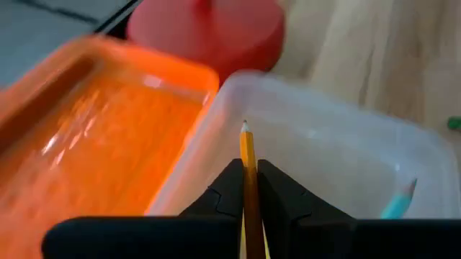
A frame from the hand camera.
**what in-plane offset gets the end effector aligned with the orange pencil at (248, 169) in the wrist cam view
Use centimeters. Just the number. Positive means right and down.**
-0.3, -0.7

